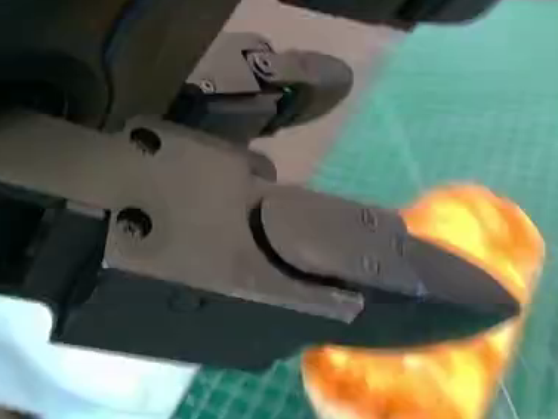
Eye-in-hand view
camera range to the point at (191,270) ... 7 centimeters.
the point at (9,154) camera distance ... 6 centimeters.
the point at (128,270) to the point at (9,154) dist ... 2 centimeters.
